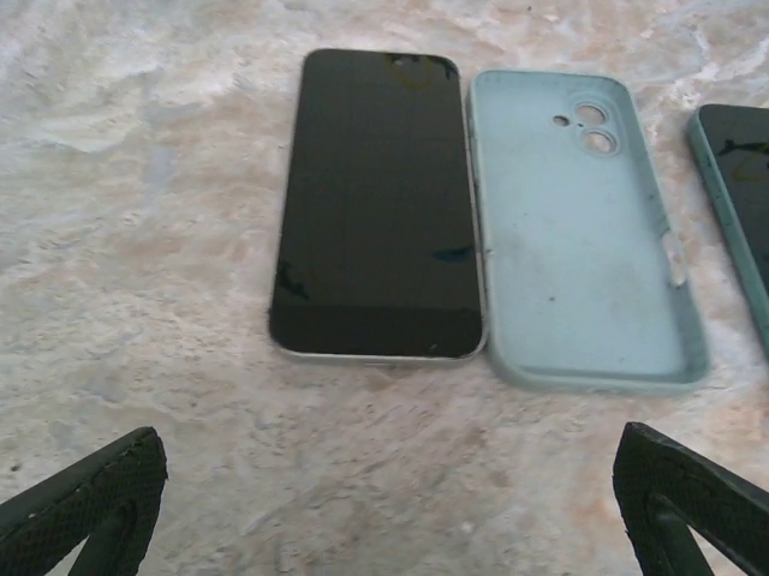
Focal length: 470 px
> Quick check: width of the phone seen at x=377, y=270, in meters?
Probably around 0.07 m.
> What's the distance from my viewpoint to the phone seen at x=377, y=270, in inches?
That's 6 in.
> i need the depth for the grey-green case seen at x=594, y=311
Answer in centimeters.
I'd estimate 16 cm.
